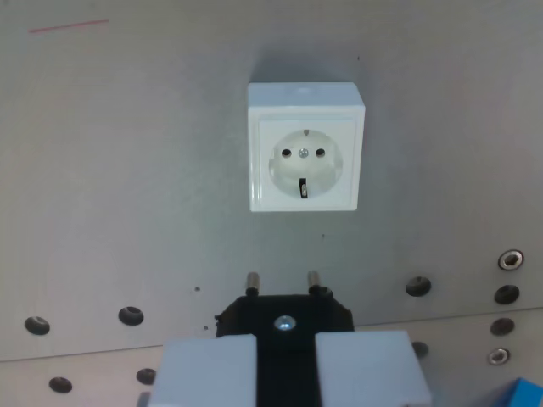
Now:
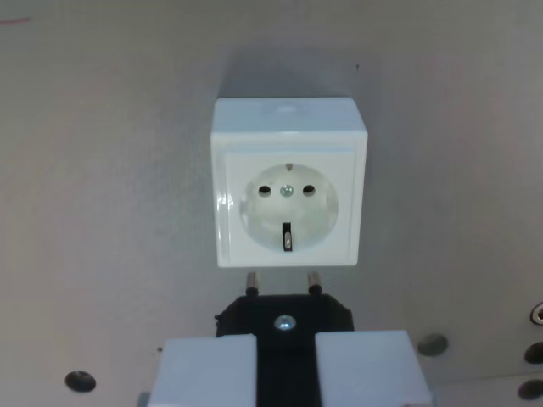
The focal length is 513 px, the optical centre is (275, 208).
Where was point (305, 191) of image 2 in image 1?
[317, 153]
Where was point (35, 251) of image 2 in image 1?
[100, 205]
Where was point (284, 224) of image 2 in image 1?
[301, 179]
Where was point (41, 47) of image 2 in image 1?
[115, 42]
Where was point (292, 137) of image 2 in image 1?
[308, 110]
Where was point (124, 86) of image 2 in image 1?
[177, 73]
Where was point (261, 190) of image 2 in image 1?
[284, 152]
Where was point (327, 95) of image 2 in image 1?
[335, 80]
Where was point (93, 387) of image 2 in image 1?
[141, 321]
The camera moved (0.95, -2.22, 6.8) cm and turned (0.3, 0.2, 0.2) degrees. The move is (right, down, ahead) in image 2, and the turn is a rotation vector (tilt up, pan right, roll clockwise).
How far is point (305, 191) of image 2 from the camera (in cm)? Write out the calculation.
Same point in image 1: (317, 153)
Lens distortion: small
Corrected for the turn = (317, 153) rotated by (-0.3, -0.2, -0.2) degrees = (315, 156)
Disparity in y = 156 - 191 = -35 px
Pixels from centre = 156 - 208 = -52 px
Depth = (focal length * move down - pixels from centre * move ahead) / disparity = (513 * (-2.22) - (-52) * 6.8) / (-35) = (-1138.86 - (-353.6)) / (-35) = -785.26 / (-35) = 22.4 cm
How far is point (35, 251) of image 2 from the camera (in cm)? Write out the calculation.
Same point in image 1: (100, 205)
Lens distortion: small
Corrected for the turn = (100, 205) rotated by (-0.3, -0.2, -0.2) degrees = (98, 208)
Disparity in x = 98 - 35 = 63 px
Pixels from centre = 98 - 275 = -177 px
Depth = (focal length * move right - pixels from centre * move ahead) / disparity = (513 * 0.95 - (-177) * 6.8) / 63 = (487.35 - (-1203.6)) / 63 = 1690.95 / 63 = 26.8 cm
